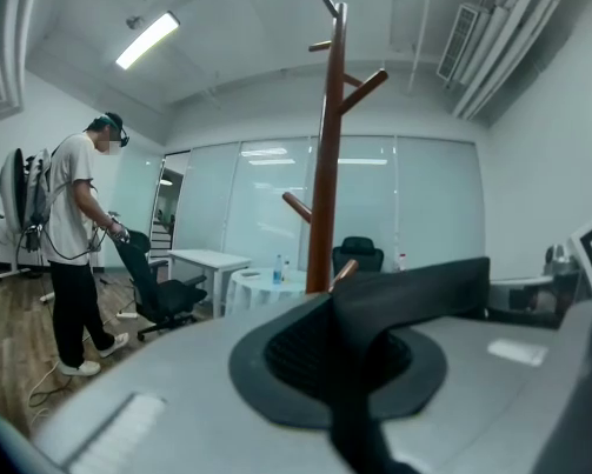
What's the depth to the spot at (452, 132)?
59.0 in
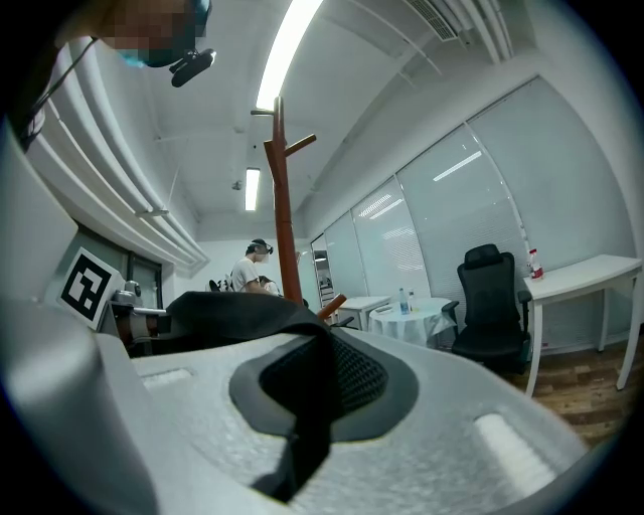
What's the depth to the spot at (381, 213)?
86.1 in
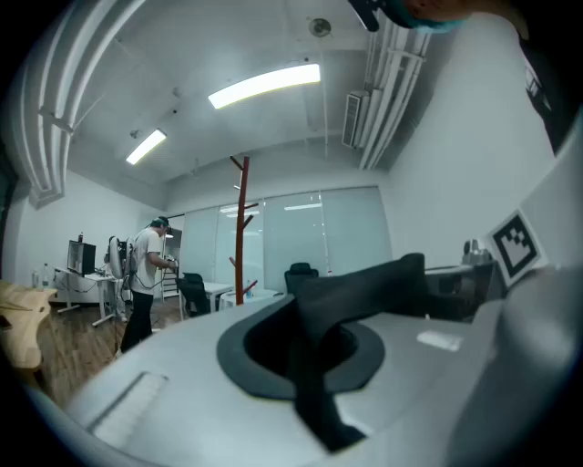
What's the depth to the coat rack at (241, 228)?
23.8 in
